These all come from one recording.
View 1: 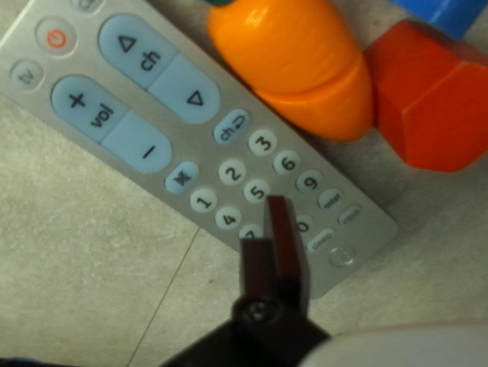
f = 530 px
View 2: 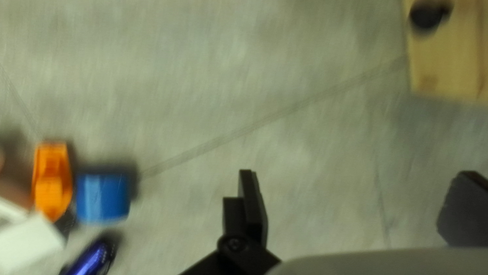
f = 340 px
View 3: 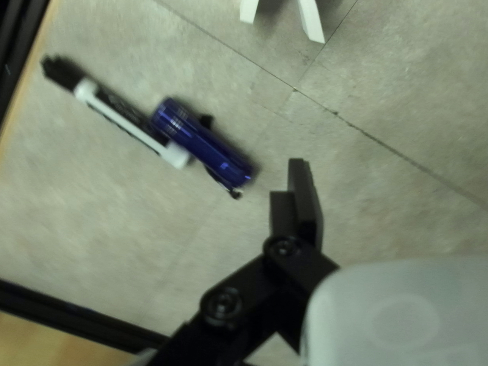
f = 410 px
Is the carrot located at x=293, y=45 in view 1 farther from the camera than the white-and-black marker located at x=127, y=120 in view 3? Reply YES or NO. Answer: NO
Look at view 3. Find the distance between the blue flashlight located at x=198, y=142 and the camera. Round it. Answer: 30 centimeters
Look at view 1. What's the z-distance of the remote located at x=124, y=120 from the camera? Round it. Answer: 16 centimeters
